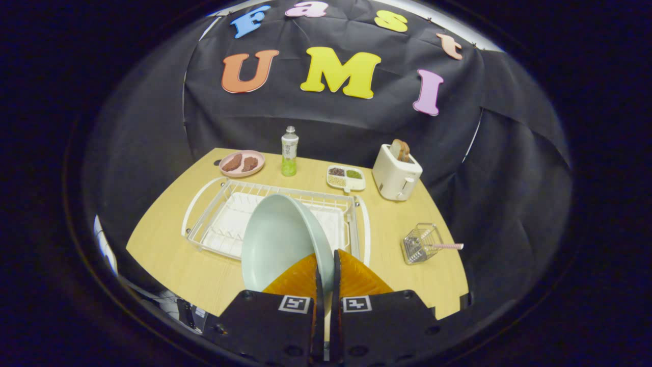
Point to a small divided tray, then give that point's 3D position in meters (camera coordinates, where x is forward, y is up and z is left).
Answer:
(346, 178), at (0.665, 0.045, -0.063)

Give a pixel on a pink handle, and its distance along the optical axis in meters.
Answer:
(450, 246), 0.277 meters

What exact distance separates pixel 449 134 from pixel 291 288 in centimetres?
103.8

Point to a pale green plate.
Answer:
[277, 239]

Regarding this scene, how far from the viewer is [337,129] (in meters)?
0.76

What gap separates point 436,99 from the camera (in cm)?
60.0

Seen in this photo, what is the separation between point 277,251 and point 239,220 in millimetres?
269

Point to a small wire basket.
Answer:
(420, 243)

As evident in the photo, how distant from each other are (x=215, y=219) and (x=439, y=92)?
116.0 cm

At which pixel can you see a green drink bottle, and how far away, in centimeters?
(289, 151), 56.7 centimeters

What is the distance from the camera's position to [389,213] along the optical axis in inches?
21.08

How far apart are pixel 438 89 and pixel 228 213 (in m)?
1.12

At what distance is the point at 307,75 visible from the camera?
0.58 m

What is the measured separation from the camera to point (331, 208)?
506 millimetres

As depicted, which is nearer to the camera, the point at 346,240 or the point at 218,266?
the point at 218,266

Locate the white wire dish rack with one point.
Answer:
[224, 214]

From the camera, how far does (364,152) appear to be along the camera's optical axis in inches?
32.67

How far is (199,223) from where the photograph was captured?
310 mm

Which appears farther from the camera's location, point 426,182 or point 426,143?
point 426,182

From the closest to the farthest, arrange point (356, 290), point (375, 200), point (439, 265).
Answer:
point (356, 290) → point (439, 265) → point (375, 200)

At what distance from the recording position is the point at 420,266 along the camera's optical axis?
362 mm

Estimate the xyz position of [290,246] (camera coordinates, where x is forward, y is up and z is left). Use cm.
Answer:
(20.5, -9.2, 5.4)

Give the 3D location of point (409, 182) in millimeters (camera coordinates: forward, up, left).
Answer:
(535, 20, -281)
